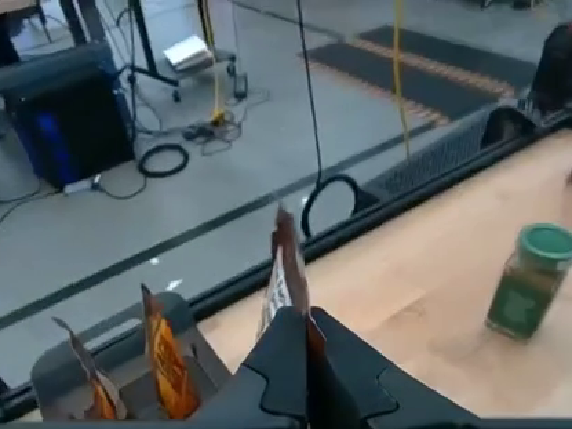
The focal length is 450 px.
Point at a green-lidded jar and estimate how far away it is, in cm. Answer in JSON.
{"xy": [539, 264], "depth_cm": 35.4}
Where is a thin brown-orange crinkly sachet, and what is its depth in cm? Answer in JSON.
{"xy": [106, 407], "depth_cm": 32.0}
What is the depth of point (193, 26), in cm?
356.9
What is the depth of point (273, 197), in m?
2.040
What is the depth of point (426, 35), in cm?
328.2
